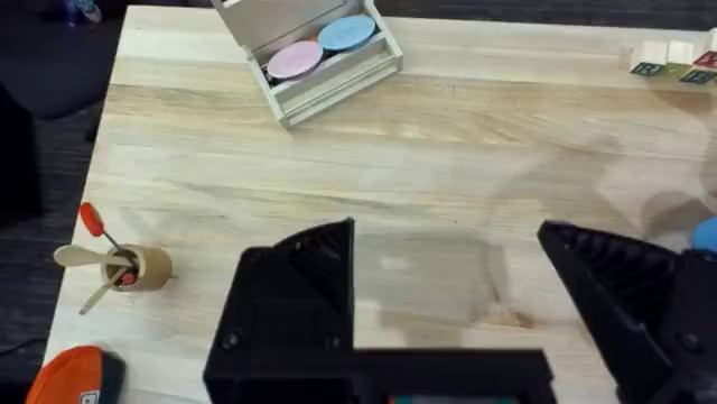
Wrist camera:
How far off is the spot at <137, 110> from whoever took this picture? Answer in a sentence.
Answer: I'd say 61.1 cm.
How far off is the spot at <399, 51> from whoever took this picture? Answer in a sentence.
Answer: I'd say 53.7 cm.
How far off is the spot at <35, 159> from whoever took this picture? Answer in a sentence.
Answer: I'd say 160.8 cm.
How far off is the spot at <53, 279> from whoever took this picture? Answer in a sentence.
Answer: I'd say 151.1 cm.
